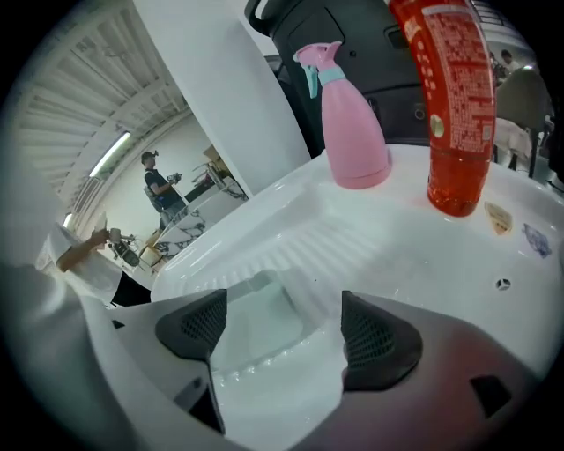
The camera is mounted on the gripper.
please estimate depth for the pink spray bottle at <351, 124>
4.8 in.
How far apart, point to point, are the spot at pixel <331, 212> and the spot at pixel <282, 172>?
10.4 in.
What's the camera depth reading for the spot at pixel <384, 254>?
5.0 in.
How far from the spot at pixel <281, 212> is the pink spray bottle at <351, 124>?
6.1 in.
